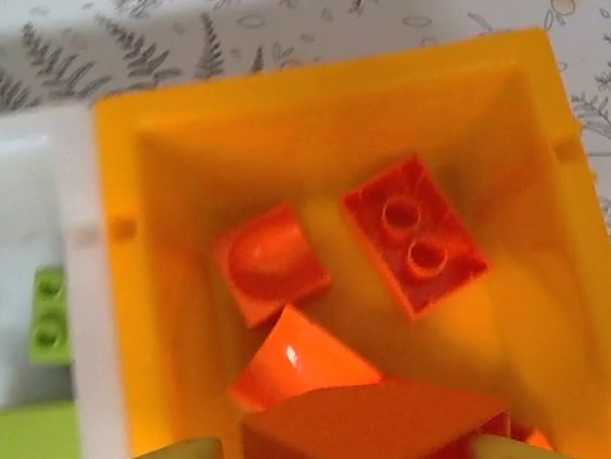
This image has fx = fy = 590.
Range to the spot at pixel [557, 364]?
0.160 metres
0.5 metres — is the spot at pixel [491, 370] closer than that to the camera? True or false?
True
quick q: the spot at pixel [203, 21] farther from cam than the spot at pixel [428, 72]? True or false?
True
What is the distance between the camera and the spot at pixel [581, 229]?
0.140 metres
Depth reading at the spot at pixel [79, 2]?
0.246 metres
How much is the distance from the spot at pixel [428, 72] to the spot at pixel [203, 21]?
0.125 metres
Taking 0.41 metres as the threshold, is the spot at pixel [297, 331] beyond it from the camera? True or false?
False
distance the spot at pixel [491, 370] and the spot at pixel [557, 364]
0.045 metres
